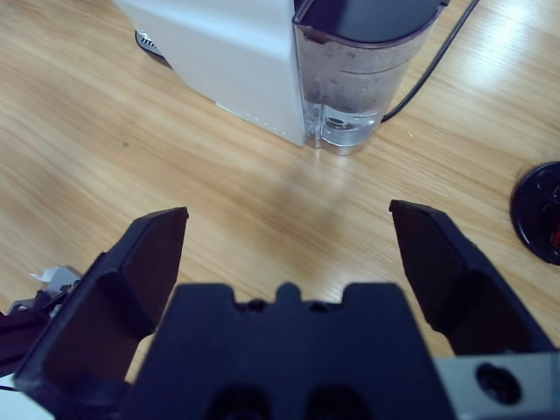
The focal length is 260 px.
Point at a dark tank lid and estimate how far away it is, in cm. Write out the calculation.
Location: (359, 21)
Endpoints: (294, 21), (429, 21)
Apparent size = 429 − 294 = 135 px
Real size ≈ 7.2 cm
Distance from the camera = focal length × real size / apparent size = 260 × 7.2 / 135 = 13.9 cm
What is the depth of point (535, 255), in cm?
26.4
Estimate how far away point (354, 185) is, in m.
0.296
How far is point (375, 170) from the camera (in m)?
0.296
